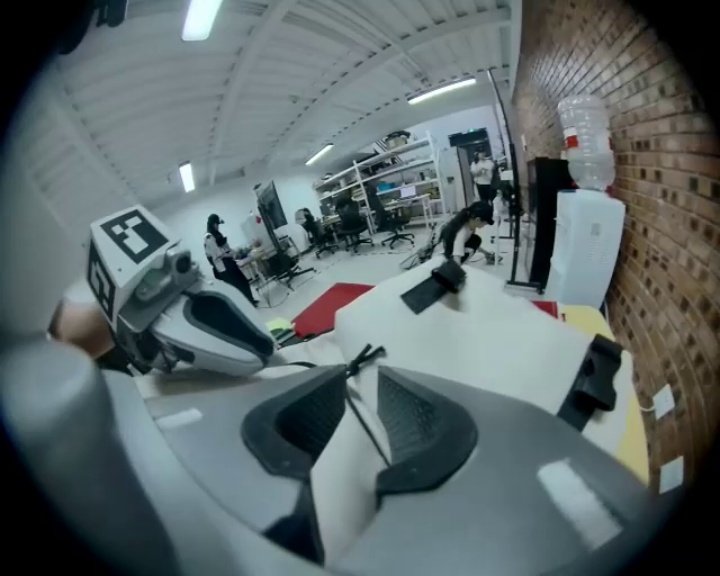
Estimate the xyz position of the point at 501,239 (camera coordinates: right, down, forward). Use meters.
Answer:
(1.998, -0.651, 2.043)

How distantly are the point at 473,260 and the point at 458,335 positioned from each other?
2.095m

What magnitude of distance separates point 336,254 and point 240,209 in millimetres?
2794

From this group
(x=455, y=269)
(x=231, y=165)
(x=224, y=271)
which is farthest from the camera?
(x=231, y=165)

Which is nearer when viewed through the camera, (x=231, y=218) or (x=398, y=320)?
(x=398, y=320)

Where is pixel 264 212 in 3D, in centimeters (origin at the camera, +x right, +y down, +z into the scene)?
(-171.6, -123.4, 255.3)

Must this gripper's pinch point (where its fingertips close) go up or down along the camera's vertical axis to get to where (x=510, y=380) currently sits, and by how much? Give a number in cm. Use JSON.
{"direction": "down", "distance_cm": 2.6}

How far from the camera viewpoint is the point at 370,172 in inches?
157.55

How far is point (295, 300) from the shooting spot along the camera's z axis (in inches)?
92.70

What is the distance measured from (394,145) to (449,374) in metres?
4.280

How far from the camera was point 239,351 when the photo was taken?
0.369 ft

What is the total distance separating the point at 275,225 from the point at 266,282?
1.324 m

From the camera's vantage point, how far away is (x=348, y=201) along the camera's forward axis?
3.604 meters

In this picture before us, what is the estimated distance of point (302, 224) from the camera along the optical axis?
3.621 metres

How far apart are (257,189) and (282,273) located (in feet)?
5.633

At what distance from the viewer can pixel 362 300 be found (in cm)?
18.2

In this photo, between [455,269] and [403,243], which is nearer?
[455,269]

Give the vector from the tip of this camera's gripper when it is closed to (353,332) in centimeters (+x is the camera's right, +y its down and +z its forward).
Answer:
(-0.4, -0.5, 5.7)

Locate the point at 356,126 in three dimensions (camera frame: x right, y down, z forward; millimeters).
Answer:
(-208, -3885, 3299)

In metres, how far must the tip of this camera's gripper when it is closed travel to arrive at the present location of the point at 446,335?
0.078

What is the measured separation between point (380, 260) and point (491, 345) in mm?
2651

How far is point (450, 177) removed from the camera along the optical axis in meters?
3.825

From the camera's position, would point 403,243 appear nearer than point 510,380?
No

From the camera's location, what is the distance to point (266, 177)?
3800 mm

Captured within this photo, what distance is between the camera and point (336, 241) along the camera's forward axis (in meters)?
4.560

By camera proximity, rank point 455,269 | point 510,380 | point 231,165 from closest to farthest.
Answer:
point 510,380, point 455,269, point 231,165

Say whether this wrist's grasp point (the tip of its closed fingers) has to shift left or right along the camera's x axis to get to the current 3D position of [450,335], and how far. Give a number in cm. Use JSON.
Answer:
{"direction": "right", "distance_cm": 7.7}
